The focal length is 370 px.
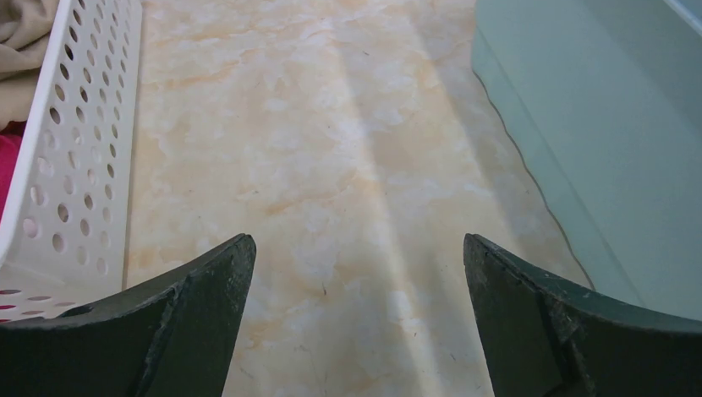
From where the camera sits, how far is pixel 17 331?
0.048 m

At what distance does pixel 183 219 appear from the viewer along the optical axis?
0.222m

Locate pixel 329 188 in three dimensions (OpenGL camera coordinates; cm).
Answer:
(-1.4, 0.6, -23.0)

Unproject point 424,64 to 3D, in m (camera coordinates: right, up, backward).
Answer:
(0.056, 0.104, -0.281)

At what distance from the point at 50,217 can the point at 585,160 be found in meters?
0.234

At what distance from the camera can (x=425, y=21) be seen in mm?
306

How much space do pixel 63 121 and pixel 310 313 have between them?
0.151 meters

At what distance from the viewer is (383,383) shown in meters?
0.177

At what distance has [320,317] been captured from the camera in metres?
0.193

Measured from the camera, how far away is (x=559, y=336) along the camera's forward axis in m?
0.077

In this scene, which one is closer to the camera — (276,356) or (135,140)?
(276,356)

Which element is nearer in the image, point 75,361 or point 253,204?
point 75,361

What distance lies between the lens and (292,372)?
180 millimetres

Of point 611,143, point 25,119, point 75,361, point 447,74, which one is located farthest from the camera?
point 447,74

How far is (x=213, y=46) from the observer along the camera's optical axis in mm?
298

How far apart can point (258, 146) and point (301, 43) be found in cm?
10.6

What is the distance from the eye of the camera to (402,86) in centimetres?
27.0

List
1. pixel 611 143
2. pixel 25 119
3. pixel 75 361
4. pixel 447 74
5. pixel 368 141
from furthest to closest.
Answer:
pixel 447 74, pixel 368 141, pixel 25 119, pixel 611 143, pixel 75 361

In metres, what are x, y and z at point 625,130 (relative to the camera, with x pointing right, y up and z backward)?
(0.105, 0.026, -0.137)

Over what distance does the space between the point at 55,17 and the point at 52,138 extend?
0.235 feet

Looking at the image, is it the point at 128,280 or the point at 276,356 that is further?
the point at 128,280

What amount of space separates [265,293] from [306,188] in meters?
0.068

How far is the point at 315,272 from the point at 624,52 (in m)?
0.169
